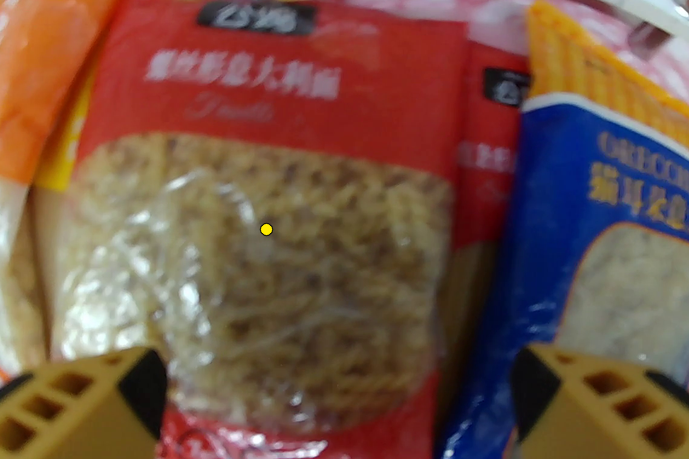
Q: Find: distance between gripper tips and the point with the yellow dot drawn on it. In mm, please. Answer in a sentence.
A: The gap from the gripper tips to the point with the yellow dot drawn on it is around 61 mm.
